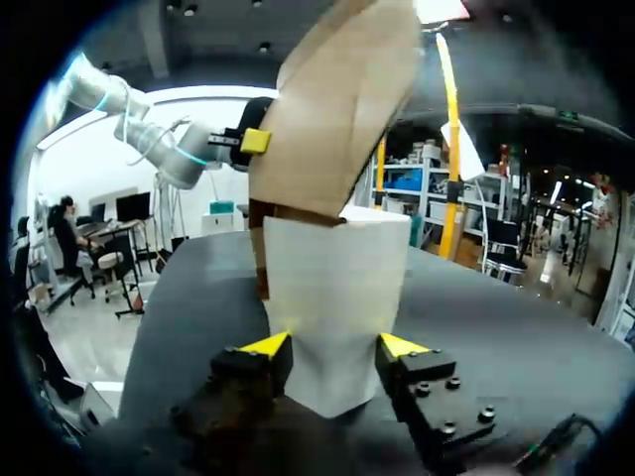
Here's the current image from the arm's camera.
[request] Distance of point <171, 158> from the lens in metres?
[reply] 0.323 metres
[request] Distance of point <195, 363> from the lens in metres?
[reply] 0.145 metres
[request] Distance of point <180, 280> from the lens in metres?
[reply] 0.300 metres
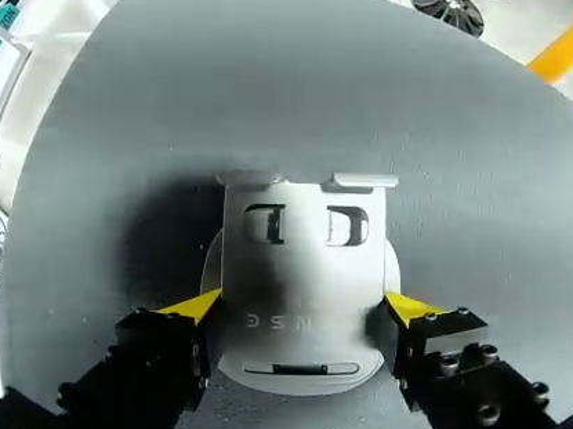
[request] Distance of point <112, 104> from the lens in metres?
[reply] 0.129 metres
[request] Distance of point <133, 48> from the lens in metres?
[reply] 0.131 metres
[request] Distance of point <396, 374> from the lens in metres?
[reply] 0.079 metres
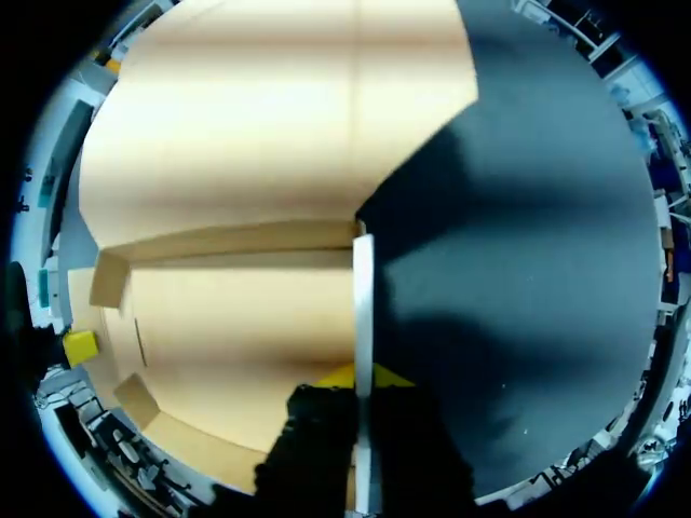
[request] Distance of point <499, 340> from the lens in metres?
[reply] 0.107 metres
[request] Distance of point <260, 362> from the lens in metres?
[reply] 0.108 metres
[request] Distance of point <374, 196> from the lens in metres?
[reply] 0.106 metres
